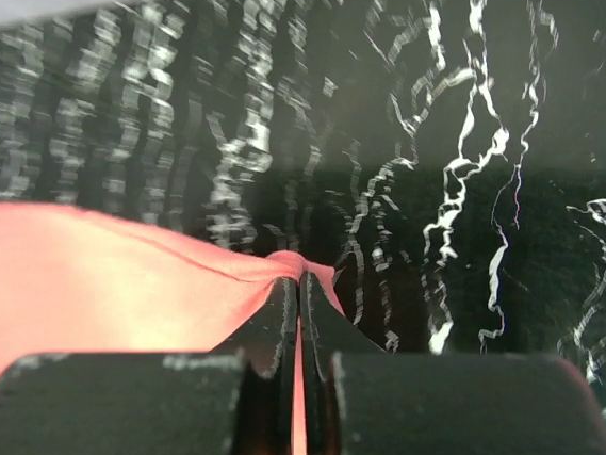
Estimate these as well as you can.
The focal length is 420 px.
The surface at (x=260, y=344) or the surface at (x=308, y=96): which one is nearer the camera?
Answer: surface at (x=260, y=344)
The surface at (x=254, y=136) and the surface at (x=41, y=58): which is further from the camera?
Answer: surface at (x=41, y=58)
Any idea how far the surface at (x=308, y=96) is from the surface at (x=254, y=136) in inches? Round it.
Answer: 3
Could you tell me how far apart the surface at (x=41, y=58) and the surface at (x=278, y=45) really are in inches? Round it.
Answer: 16
